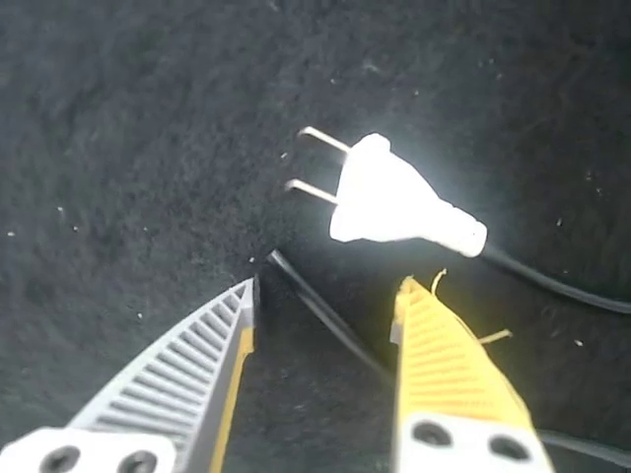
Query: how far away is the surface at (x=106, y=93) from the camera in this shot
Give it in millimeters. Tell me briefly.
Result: The distance from the camera to the surface at (x=106, y=93) is 105 mm.
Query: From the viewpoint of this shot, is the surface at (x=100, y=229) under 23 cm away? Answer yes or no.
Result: Yes.
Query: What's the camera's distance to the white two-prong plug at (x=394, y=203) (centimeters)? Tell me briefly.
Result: The white two-prong plug at (x=394, y=203) has a depth from the camera of 11.0 cm.
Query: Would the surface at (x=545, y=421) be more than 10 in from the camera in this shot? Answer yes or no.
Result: No.
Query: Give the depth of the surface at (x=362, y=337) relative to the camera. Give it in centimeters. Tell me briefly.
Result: Along the camera's viewing axis, the surface at (x=362, y=337) is 12.2 cm out.
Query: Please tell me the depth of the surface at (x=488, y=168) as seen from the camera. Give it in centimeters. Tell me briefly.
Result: Seen from the camera, the surface at (x=488, y=168) lies at a depth of 10.9 cm.
